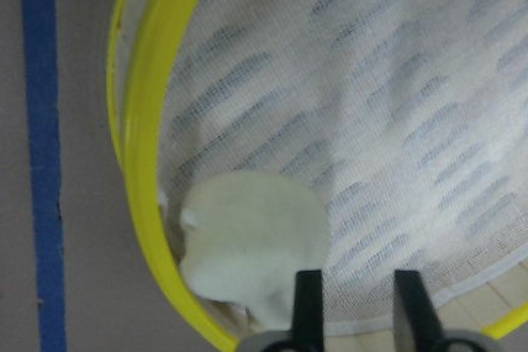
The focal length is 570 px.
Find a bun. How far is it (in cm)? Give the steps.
Location: (251, 245)
Opposite edges: (215, 300), (285, 177)
Size in pixels = sqrt((285 - 215)^2 + (300 - 177)^2) = 142 px
Physical size: about 4.9 cm
Distance from the camera = focal length * physical size / size in pixels = 570 * 4.9 / 142 = 19.7 cm
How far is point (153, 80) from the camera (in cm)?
14.1
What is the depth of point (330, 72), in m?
0.203
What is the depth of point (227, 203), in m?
0.198
